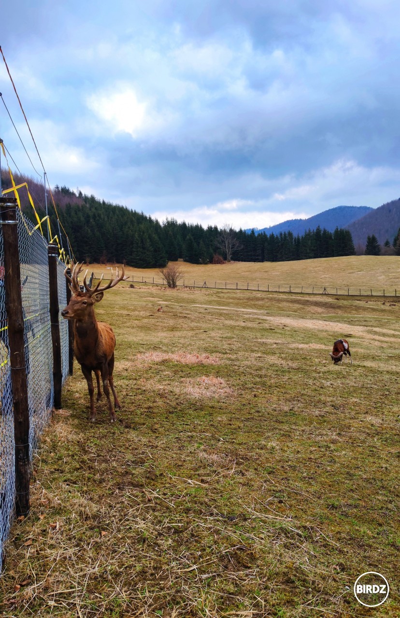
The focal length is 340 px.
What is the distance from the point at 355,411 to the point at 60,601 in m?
6.33

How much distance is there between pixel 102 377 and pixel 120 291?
88.8 feet

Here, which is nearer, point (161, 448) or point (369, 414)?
point (161, 448)

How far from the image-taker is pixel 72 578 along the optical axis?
9.08ft

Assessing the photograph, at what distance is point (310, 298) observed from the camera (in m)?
40.3

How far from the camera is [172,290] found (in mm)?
39188

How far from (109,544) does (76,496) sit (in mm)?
847

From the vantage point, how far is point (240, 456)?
4.94 meters

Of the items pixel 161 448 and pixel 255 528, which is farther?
pixel 161 448

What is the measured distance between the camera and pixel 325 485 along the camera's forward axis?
171 inches

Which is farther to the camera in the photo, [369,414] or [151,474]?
[369,414]

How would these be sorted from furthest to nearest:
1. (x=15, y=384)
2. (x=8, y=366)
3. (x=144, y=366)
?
(x=144, y=366)
(x=8, y=366)
(x=15, y=384)

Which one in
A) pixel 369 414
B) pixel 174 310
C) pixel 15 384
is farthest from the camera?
pixel 174 310

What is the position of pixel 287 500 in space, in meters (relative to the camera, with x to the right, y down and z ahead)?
(1.03, 2.25, 3.96)

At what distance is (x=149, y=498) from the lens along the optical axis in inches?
150

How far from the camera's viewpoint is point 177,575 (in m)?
2.85

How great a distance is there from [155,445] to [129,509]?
4.82 feet

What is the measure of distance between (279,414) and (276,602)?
167 inches

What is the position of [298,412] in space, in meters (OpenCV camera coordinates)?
(2.02, 2.12, 6.95)

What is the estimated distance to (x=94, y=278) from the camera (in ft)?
136

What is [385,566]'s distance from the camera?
3.12 m

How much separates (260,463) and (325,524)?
1257mm

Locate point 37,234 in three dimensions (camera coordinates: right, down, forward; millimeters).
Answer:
(-2695, -1241, 5625)
